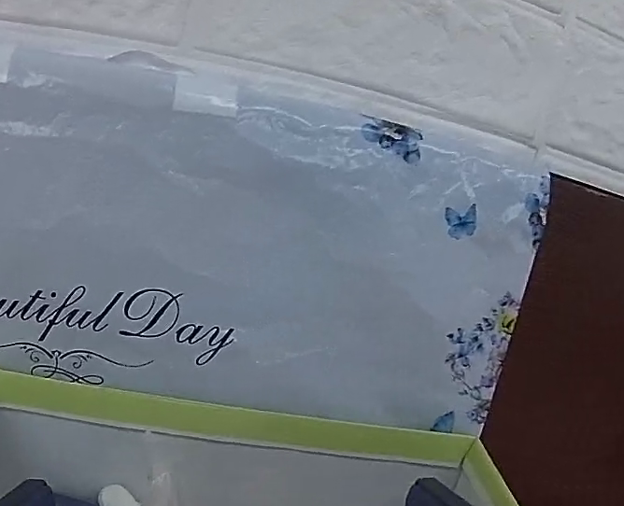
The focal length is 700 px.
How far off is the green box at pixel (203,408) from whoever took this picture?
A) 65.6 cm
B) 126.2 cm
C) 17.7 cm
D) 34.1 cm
D)

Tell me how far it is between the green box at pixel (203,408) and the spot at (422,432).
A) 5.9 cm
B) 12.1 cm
B)

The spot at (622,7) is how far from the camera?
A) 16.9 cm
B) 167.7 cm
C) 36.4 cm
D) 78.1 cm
C)

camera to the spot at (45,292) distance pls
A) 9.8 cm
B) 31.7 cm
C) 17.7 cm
B)

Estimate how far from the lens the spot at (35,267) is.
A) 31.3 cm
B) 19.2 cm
A)

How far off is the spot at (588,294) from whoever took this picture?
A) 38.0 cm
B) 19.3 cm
A)

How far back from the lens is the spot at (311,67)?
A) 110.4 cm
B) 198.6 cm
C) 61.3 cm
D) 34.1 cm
D)

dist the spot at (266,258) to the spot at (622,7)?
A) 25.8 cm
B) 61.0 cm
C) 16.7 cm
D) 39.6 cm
A)

